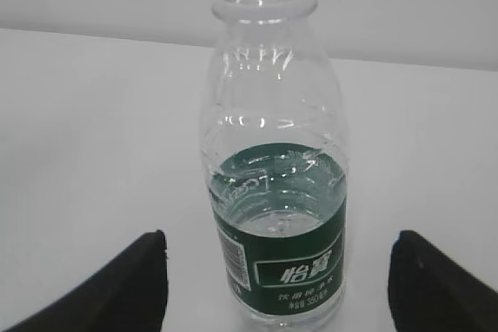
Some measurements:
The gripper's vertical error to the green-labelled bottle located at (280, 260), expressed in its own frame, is 4 cm down.
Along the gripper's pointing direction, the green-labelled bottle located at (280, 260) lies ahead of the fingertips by 4 cm.
